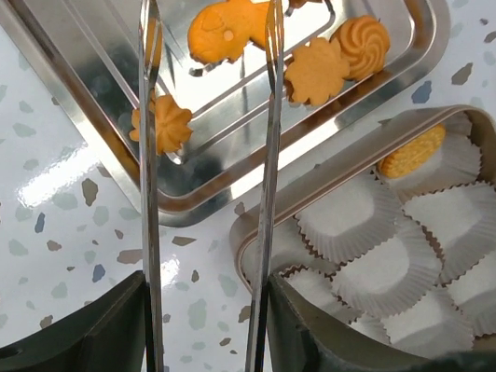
> I need to know whether the swirl near x=363, y=37 is less than 41 cm from the hand's fingertips. Answer yes or no.
Yes
> side-to-side offset of the tray near x=76, y=36 from fingertips
Roughly is fine.
Left 9 cm
> Hey, is the flower cookie near x=317, y=72 within 10 cm of your fingertips right now? Answer yes or no.
No
> In the direction the gripper is pointing, how far off is the tray near x=76, y=36? Roughly is fine.
18 cm
